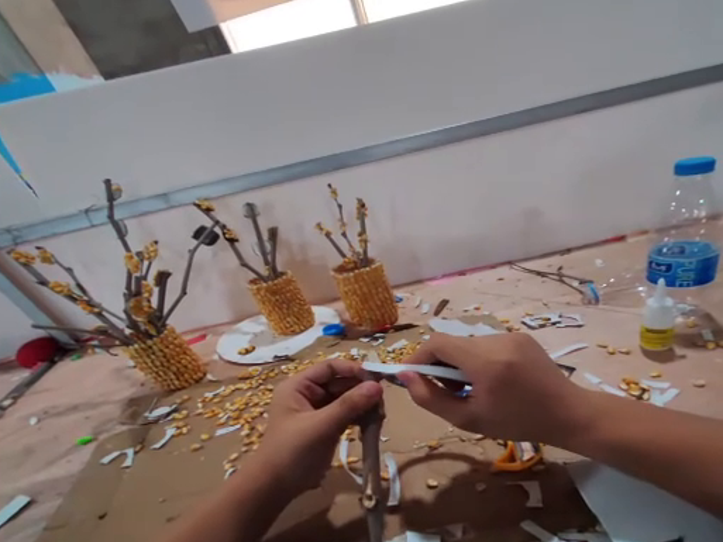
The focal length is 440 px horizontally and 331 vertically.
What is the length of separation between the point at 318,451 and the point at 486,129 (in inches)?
26.82

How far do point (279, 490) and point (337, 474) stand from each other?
0.359ft

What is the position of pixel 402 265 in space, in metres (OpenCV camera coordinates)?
(0.077, -0.011, 0.823)

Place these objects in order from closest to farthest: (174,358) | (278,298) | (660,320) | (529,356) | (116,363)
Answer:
(529,356) < (660,320) < (174,358) < (278,298) < (116,363)

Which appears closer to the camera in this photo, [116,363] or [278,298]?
[278,298]

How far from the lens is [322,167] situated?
2.481 ft

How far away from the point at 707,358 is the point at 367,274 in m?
0.410

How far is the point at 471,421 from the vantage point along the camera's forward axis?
10.83 inches

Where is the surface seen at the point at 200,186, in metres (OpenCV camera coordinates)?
(-0.255, -0.175, 0.760)

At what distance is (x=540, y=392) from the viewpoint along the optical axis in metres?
0.262

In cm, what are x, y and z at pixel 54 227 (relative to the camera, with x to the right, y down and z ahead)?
(-50.7, -9.0, 78.5)

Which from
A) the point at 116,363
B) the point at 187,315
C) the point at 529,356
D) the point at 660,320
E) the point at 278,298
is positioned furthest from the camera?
the point at 187,315

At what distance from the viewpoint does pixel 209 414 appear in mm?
533

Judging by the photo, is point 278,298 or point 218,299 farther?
point 218,299

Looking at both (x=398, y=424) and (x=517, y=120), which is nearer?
(x=398, y=424)

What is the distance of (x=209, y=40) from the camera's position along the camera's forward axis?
3.955 meters

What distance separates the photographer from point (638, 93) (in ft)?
2.430

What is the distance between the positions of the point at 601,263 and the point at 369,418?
602 millimetres

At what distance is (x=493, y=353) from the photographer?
10.40 inches

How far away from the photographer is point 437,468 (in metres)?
0.357

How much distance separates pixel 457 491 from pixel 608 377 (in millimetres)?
225

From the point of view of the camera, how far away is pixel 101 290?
2.708 ft

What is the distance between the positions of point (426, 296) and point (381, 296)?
128mm
